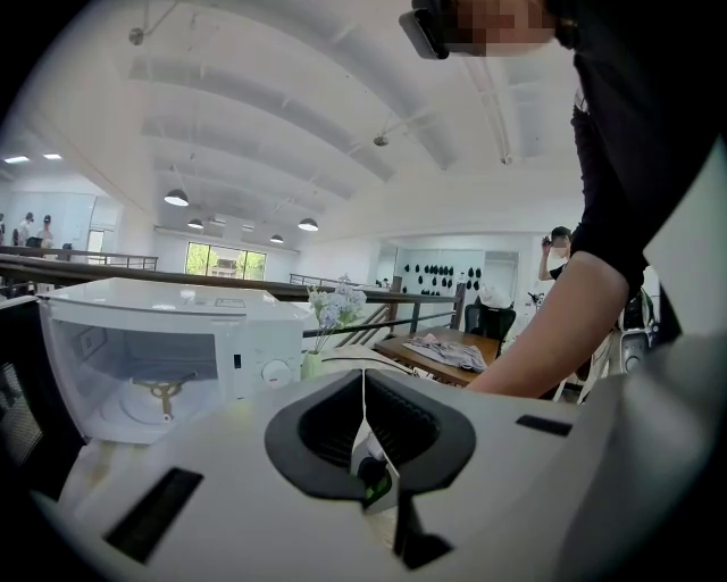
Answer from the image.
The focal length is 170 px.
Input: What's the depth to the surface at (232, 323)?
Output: 206 millimetres
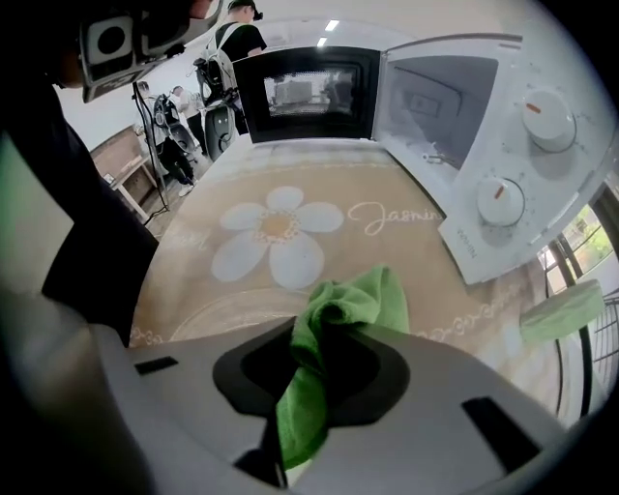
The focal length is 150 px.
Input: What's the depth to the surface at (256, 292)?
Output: 140 millimetres
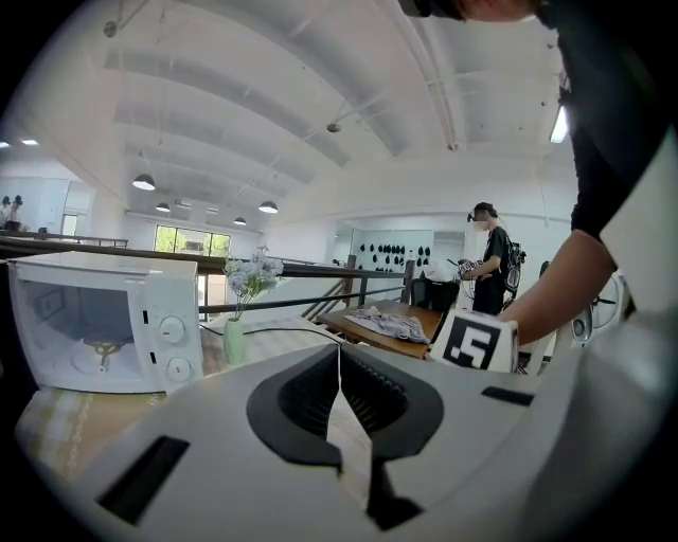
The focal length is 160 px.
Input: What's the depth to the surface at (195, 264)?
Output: 365 millimetres
